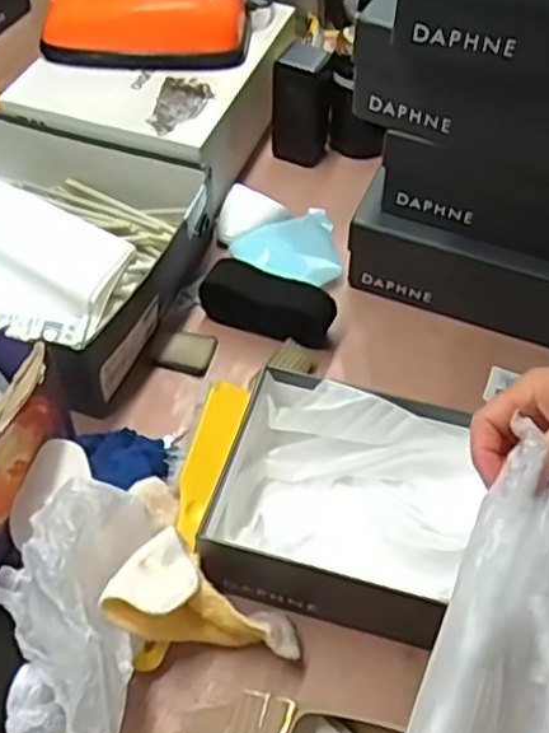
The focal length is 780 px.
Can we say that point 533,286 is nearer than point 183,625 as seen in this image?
No

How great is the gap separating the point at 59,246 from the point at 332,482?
355mm

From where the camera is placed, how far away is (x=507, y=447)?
45.7 cm

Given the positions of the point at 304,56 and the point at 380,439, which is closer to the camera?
the point at 380,439

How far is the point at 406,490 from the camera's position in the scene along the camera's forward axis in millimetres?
643

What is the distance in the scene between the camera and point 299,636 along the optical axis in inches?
23.12

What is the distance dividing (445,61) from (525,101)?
0.071 metres

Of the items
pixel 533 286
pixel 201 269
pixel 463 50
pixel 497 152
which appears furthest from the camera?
pixel 201 269

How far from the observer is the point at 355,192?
84.8 centimetres

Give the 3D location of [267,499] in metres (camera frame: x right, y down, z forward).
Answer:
(-0.005, 0.109, 0.650)

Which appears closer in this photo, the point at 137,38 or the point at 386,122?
the point at 386,122

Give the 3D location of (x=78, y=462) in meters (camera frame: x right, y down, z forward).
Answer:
(-0.148, 0.072, 0.606)

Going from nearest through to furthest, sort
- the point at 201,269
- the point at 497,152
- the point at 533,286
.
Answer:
1. the point at 497,152
2. the point at 533,286
3. the point at 201,269

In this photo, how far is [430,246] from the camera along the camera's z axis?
2.351 ft

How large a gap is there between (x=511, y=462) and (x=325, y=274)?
15.94 inches

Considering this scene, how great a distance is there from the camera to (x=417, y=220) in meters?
0.720

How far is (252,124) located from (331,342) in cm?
28.5

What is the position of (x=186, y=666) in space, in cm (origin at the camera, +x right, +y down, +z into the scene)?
(-6.3, 21.6, 57.8)

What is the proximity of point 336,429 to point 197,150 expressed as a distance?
12.63 inches

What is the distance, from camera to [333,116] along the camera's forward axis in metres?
0.890

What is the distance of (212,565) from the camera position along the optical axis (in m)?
0.583

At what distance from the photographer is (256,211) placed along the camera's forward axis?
843mm

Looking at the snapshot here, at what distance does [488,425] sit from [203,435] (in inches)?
10.33
